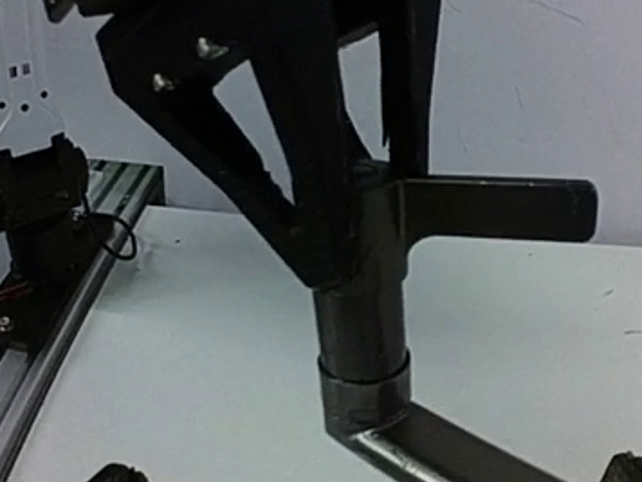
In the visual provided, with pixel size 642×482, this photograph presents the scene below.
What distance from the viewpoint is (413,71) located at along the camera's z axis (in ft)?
0.522

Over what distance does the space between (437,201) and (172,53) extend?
74 mm

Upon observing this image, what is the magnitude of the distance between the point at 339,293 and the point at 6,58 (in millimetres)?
373

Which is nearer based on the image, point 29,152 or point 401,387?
point 401,387

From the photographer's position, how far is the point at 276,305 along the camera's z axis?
0.566 m

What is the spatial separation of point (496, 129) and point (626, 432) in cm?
33.9

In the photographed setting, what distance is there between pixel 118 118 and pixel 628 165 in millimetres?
585

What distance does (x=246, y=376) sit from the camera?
49.4 cm

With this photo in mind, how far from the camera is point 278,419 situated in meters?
0.460

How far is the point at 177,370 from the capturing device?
0.491 meters

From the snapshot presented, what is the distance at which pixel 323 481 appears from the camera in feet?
1.359

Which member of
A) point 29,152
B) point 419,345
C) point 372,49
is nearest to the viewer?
point 29,152

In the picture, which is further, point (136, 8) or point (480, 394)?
point (480, 394)

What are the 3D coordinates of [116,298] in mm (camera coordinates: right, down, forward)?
(-190, 55, 558)

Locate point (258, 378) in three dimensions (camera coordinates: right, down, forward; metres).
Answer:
(-0.051, 0.110, 0.493)

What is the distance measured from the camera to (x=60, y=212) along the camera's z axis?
1.633 feet

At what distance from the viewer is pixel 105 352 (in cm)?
50.1

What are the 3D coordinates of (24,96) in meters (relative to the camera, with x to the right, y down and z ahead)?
(-0.228, -0.105, 0.430)

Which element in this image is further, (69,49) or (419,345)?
(69,49)

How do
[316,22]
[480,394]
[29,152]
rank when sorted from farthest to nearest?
[480,394], [29,152], [316,22]

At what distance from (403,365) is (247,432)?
0.303 metres

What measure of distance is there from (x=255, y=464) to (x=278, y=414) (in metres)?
0.050

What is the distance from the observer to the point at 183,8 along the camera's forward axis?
0.412 ft
